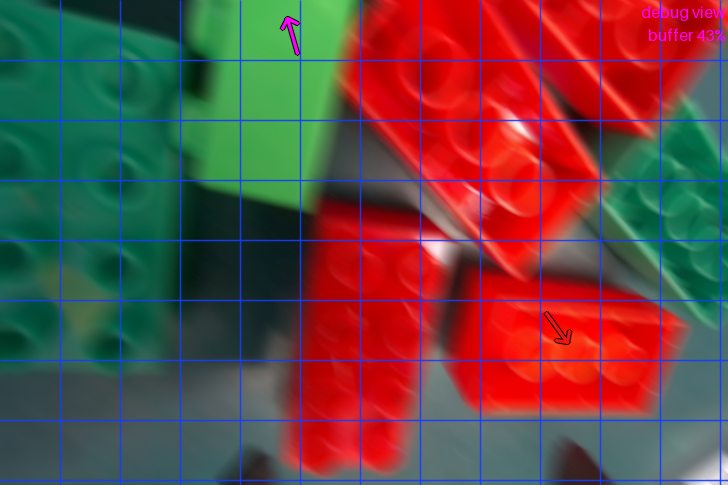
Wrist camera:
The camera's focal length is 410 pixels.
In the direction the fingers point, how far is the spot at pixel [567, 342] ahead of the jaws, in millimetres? 27
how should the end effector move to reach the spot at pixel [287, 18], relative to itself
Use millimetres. 19 to the left, 85 up, 11 forward
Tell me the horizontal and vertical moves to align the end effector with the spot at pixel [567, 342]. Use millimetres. 46 to the right, 6 up
